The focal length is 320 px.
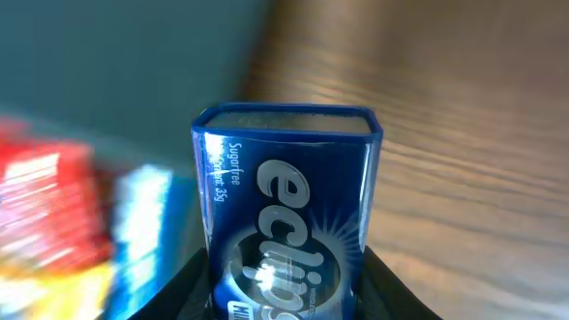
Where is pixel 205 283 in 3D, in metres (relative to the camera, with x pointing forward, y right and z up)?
(0.079, -0.020, -0.031)

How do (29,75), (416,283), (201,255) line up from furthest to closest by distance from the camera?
(416,283) → (29,75) → (201,255)

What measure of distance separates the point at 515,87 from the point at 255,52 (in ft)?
0.496

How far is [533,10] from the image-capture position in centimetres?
17.0

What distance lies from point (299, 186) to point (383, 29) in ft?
0.490

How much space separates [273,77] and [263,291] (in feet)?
0.466

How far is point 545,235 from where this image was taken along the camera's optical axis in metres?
0.199

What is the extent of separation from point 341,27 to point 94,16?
4.96 inches

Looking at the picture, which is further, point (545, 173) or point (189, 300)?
point (545, 173)

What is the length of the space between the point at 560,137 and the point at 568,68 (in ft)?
0.129

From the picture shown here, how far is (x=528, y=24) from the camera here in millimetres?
172

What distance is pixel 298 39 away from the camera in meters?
0.184

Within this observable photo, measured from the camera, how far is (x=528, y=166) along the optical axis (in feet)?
0.624

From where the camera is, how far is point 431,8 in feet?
0.571

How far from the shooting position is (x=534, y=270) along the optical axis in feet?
0.674

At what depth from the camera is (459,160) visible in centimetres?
19.3

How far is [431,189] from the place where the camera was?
0.199 m

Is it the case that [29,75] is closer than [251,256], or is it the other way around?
[251,256]

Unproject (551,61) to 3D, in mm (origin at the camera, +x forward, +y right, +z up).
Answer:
(175, 148, 55)

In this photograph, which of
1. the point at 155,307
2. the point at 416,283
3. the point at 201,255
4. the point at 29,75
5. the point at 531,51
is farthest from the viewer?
the point at 416,283

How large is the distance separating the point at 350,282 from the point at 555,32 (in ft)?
0.628

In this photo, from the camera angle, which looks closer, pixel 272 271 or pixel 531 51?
pixel 272 271

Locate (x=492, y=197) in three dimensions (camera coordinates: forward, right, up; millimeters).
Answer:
(197, 129, -23)
